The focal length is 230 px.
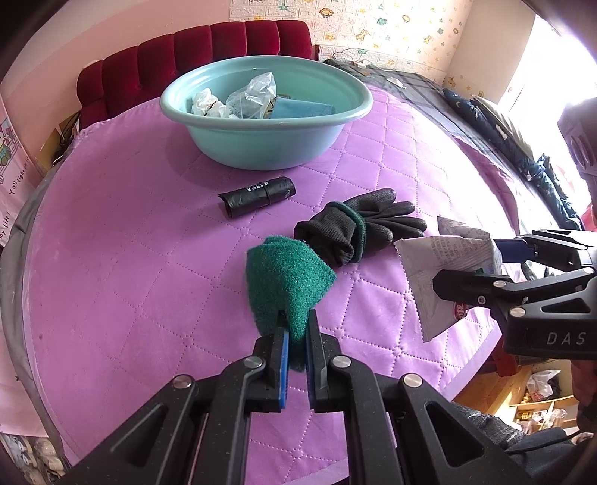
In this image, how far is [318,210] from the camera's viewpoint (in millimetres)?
251

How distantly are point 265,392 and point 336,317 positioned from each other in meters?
0.14

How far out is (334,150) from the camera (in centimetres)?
30.4

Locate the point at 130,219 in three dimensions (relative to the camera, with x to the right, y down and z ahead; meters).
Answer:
(-0.193, -0.045, 0.218)

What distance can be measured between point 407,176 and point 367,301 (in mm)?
203

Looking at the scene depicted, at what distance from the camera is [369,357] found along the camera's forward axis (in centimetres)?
18.6

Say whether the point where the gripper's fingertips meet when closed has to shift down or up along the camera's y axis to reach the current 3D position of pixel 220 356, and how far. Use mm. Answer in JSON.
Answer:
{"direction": "down", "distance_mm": 48}

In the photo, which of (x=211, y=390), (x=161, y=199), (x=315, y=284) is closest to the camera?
(x=211, y=390)

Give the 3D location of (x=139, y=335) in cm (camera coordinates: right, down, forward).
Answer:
(-14.3, 7.2, 16.8)

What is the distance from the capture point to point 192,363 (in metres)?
0.17

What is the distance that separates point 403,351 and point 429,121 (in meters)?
0.49

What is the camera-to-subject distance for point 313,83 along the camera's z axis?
29.8 centimetres

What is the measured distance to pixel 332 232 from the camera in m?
0.18

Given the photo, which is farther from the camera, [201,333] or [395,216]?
[395,216]

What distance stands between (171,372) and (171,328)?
0.04 m

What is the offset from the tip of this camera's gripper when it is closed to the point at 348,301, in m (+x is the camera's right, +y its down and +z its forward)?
(0.051, 0.006, 0.078)

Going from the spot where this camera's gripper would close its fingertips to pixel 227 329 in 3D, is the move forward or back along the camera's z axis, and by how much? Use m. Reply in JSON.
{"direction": "forward", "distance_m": 0.054}

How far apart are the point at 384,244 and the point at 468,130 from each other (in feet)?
5.05

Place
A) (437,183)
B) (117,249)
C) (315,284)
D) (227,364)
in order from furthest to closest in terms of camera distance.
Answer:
(437,183)
(117,249)
(227,364)
(315,284)

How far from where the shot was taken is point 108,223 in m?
0.21

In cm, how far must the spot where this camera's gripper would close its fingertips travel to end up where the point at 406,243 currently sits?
8.7

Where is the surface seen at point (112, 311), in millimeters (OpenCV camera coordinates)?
(-182, 53, 172)

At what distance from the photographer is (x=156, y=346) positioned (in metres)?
0.17

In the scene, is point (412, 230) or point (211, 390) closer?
point (211, 390)

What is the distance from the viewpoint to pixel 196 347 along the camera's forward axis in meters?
0.17

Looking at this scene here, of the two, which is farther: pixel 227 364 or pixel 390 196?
pixel 390 196

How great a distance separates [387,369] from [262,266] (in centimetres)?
15.1
